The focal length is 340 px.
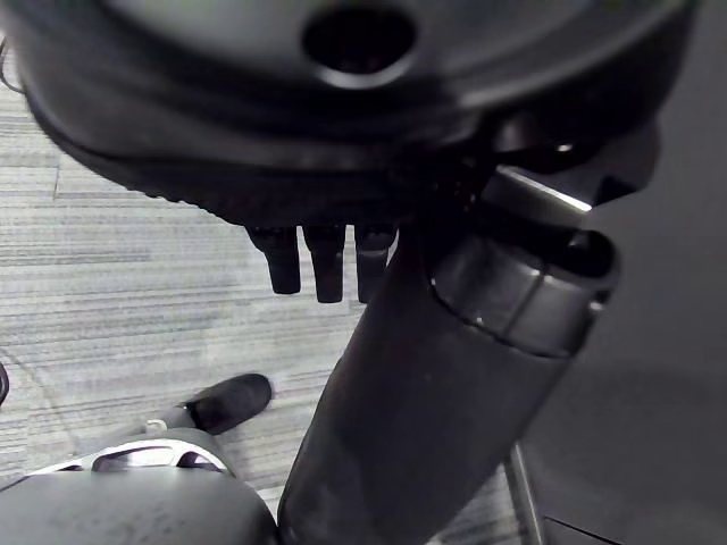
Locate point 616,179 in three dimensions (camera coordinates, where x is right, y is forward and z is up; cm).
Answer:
(3.3, 4.9, 1.5)

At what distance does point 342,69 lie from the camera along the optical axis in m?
0.046

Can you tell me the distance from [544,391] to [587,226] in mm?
260

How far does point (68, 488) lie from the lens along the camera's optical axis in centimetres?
14.8

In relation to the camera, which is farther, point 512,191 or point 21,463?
point 21,463

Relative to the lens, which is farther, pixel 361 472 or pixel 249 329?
pixel 249 329

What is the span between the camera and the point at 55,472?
0.549 ft

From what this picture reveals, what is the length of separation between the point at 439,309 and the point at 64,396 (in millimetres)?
636

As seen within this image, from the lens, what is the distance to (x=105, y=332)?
50.6 cm

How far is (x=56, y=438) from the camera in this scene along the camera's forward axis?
46.7 centimetres

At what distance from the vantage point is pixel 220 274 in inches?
22.00

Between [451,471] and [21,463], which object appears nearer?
[451,471]

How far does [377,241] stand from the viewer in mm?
133

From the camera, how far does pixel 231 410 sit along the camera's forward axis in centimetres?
49.3

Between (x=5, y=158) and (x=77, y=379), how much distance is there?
367 millimetres

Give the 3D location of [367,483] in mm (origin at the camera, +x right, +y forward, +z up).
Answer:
(-3, 80, -46)

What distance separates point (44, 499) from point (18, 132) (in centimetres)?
67.9

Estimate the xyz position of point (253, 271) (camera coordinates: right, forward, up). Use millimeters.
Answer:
(-211, 572, 23)

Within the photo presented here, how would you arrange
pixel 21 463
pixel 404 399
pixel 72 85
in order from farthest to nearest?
pixel 21 463, pixel 404 399, pixel 72 85

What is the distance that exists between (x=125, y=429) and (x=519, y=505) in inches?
24.92

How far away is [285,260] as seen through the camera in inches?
7.42

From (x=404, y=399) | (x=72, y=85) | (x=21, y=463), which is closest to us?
(x=72, y=85)

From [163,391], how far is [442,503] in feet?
1.819
